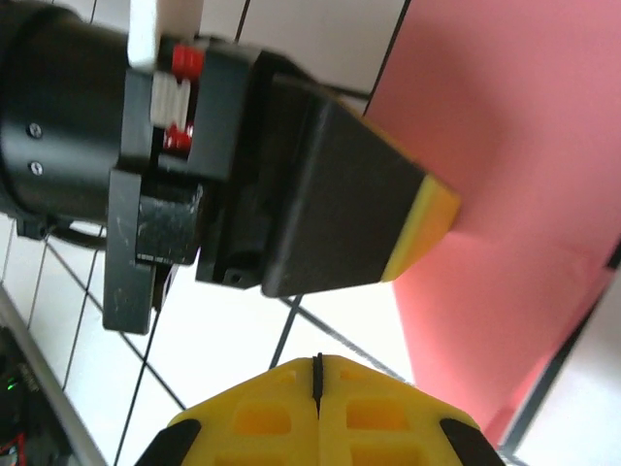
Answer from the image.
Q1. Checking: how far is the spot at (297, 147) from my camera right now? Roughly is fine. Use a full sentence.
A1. Relative to the camera, the spot at (297, 147) sits at a depth of 0.10 m.

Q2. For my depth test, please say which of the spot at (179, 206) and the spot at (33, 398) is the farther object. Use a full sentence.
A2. Looking at the spot at (179, 206) and the spot at (33, 398), the one further back is the spot at (33, 398).

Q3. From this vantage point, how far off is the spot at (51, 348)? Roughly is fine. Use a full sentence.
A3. The spot at (51, 348) is at a depth of 0.36 m.

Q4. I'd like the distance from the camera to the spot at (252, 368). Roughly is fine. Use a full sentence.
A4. Measured from the camera, the spot at (252, 368) is 0.20 m away.

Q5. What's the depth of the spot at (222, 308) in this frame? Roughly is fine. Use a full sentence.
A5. The spot at (222, 308) appears at a camera distance of 0.21 m.

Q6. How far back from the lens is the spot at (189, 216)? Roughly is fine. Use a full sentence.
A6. From the lens, the spot at (189, 216) is about 0.08 m away.

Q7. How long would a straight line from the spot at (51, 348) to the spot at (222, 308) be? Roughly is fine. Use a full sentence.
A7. As the crow flies, the spot at (51, 348) to the spot at (222, 308) is 0.25 m.

